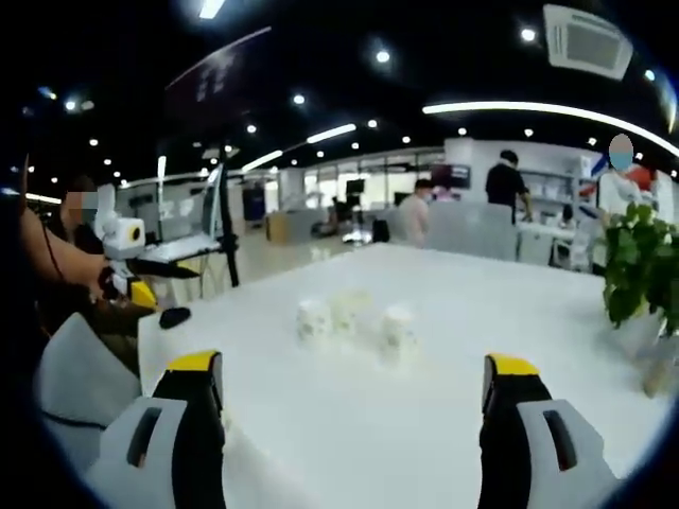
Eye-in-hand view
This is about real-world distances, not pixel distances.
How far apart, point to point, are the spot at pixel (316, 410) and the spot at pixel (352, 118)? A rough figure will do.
approximately 4.7 m
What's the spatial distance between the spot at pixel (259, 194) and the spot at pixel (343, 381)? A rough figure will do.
approximately 6.0 m
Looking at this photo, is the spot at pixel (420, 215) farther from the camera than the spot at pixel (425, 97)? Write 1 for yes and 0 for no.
0
